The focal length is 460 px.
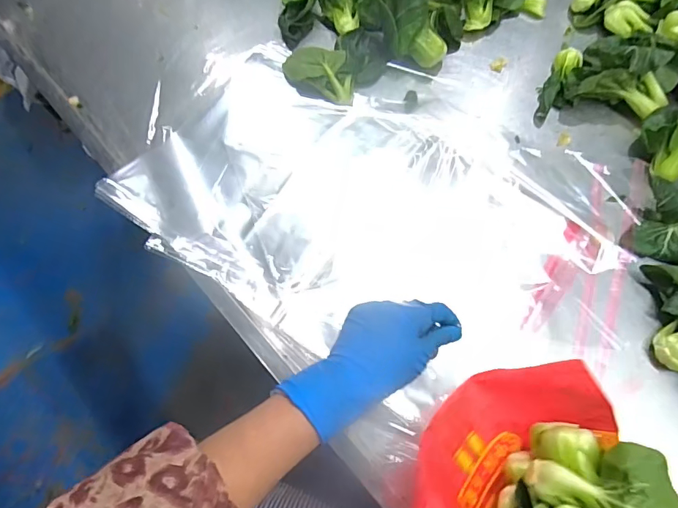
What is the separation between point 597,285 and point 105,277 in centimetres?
130.8

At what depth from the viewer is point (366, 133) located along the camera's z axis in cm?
57.2

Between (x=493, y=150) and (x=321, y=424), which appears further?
(x=493, y=150)

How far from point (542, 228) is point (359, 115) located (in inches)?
10.30

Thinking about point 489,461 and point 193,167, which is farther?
point 193,167

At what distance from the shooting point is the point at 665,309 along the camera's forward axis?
479 millimetres

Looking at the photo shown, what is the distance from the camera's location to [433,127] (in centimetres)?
56.2

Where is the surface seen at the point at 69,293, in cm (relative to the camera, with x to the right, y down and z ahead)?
(-83.1, 12.3, 140.7)

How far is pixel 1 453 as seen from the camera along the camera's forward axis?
4.119 feet

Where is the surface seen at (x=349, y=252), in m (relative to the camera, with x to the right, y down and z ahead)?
(0.012, -0.002, 0.522)

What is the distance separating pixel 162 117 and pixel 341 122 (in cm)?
23.3

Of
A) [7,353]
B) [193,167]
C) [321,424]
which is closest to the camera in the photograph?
[321,424]

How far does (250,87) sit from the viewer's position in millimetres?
604

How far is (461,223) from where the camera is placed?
0.526m

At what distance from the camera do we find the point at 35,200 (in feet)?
4.837

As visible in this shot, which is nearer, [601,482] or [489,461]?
[601,482]

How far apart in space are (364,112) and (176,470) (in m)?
0.453

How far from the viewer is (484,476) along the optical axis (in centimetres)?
40.5

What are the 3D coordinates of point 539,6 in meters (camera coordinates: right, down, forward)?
(0.270, -0.333, 0.616)

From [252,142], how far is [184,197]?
0.110 m

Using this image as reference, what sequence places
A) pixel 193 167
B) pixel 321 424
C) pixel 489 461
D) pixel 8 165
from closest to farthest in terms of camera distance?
1. pixel 321 424
2. pixel 489 461
3. pixel 193 167
4. pixel 8 165

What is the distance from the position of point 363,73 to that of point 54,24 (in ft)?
1.446

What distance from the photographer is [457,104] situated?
1.900ft
